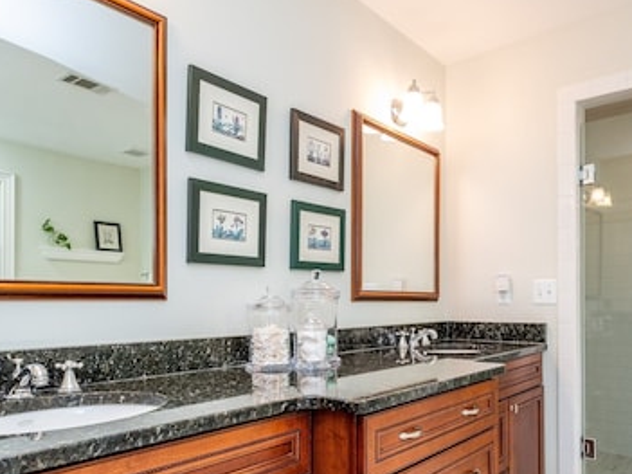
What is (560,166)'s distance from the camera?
2631 mm

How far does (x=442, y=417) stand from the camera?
147cm

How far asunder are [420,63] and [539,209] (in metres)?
1.02

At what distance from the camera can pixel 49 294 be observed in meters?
1.41

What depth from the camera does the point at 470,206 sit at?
2.96 m

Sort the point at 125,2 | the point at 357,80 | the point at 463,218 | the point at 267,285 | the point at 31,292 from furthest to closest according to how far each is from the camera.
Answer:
the point at 463,218 → the point at 357,80 → the point at 267,285 → the point at 125,2 → the point at 31,292

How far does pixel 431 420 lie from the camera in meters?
1.42

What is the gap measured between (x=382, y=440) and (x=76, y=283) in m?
0.92

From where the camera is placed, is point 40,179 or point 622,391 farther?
point 622,391

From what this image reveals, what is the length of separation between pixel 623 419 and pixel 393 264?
1.72 m

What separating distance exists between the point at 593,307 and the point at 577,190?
71 centimetres

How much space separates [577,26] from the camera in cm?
269

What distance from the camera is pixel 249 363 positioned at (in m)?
1.79

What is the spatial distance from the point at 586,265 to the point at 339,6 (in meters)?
1.79

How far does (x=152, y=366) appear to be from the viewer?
1566 millimetres

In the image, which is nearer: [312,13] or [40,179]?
[40,179]

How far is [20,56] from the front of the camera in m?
1.45

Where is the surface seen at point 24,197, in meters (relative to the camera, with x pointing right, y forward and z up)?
(-0.74, 1.40, 0.09)

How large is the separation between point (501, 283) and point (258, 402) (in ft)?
6.47

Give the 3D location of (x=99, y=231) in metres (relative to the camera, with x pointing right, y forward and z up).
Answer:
(-0.61, 1.53, 0.01)

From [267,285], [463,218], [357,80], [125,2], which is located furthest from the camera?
[463,218]

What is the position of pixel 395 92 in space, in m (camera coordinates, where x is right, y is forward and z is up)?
(0.41, 2.74, 0.72)

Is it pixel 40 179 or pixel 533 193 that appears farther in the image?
pixel 533 193
